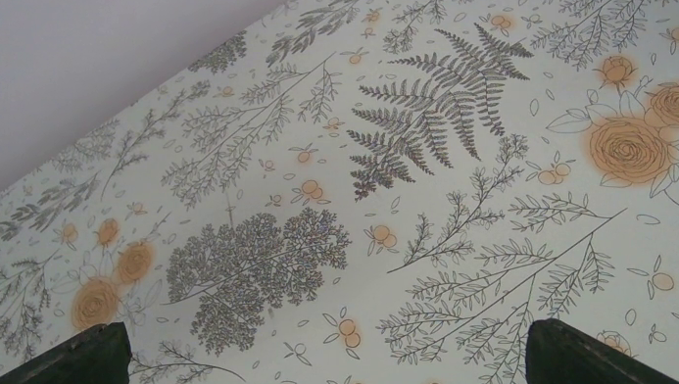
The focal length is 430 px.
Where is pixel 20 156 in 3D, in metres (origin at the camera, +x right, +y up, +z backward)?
(-0.284, 0.032, -0.359)

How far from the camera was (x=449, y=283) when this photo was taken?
0.818ft

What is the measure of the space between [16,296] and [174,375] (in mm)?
158

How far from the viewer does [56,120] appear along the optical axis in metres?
0.35

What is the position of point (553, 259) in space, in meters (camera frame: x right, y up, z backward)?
(0.119, -0.038, -0.242)

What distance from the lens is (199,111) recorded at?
0.34m

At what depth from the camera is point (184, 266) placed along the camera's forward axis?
0.954 ft

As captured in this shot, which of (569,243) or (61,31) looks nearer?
(569,243)

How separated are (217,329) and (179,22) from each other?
252 millimetres

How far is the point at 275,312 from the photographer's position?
265 millimetres

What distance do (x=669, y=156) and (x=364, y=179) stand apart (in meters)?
0.18

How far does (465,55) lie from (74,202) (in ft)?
1.07

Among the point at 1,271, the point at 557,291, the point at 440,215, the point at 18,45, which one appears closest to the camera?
the point at 557,291

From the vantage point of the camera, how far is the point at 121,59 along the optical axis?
347mm

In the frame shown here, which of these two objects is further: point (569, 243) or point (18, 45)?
point (18, 45)

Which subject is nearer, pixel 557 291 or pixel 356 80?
pixel 557 291

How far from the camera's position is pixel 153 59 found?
1.182 feet

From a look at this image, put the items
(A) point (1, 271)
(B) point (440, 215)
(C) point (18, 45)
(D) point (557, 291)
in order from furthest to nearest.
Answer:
1. (A) point (1, 271)
2. (C) point (18, 45)
3. (B) point (440, 215)
4. (D) point (557, 291)

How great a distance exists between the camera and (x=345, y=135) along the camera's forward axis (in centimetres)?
30.2

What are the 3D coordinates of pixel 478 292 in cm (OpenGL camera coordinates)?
(7.8, -5.7, -24.4)

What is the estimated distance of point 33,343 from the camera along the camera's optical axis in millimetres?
294

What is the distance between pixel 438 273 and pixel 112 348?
0.652 ft

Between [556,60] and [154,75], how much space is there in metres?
0.32
